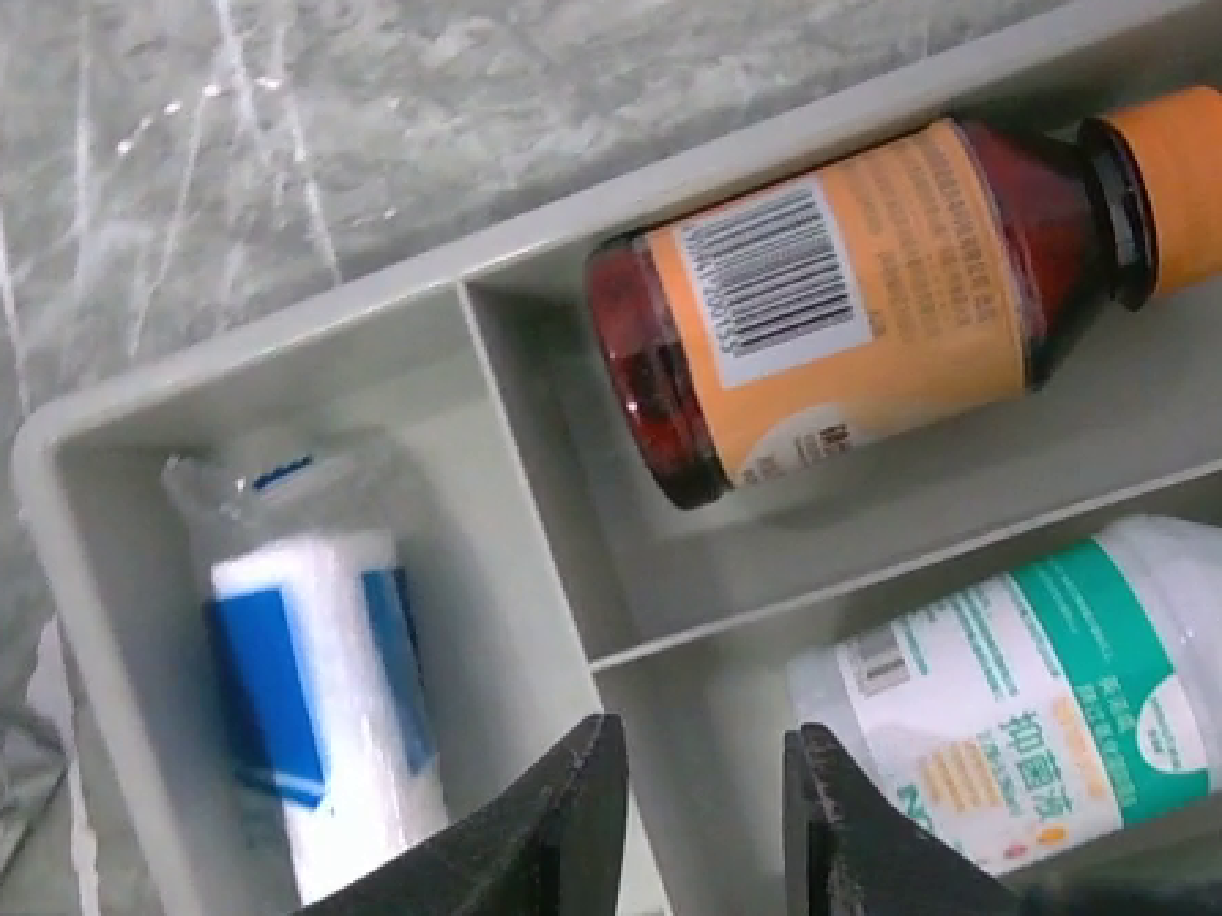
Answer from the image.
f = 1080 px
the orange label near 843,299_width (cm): 4.7
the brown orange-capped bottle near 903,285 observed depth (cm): 15.3
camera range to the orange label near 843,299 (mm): 154
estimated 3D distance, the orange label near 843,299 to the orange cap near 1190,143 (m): 0.055
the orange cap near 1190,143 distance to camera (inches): 6.1
